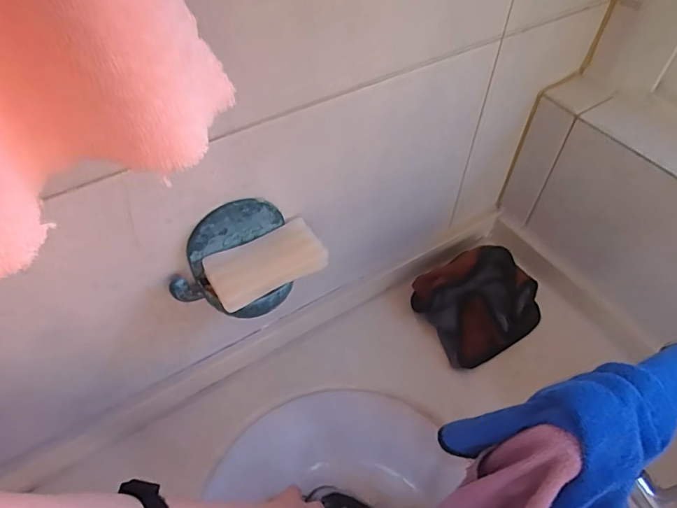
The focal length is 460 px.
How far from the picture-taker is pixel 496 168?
23.40 inches

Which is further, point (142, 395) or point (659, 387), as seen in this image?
point (142, 395)

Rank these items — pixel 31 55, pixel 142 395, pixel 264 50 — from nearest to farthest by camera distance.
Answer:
1. pixel 31 55
2. pixel 264 50
3. pixel 142 395

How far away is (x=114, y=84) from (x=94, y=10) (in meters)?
0.025

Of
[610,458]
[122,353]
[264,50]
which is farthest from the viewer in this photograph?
[122,353]

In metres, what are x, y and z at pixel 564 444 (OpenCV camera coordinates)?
(0.120, 0.101, 0.245)

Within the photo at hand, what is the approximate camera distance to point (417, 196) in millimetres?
542

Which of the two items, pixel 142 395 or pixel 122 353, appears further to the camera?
pixel 142 395

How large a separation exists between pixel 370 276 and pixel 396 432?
0.638 ft

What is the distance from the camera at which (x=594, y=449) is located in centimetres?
23.8

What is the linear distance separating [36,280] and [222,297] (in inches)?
5.26

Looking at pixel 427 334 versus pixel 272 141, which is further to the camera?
pixel 427 334

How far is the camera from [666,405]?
0.256 meters

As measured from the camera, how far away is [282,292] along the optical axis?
1.370 feet

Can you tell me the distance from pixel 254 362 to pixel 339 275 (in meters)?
0.148

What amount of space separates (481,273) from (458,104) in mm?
240

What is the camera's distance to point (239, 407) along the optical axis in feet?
1.742

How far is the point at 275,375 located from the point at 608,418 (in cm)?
38.4

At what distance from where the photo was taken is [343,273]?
0.575 m

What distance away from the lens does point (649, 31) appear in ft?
1.546

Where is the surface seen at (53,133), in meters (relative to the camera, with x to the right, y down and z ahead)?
(-0.113, -0.048, 0.183)

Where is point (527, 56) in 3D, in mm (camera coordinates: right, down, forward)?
(190, -198, 463)

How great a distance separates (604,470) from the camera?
0.239 metres
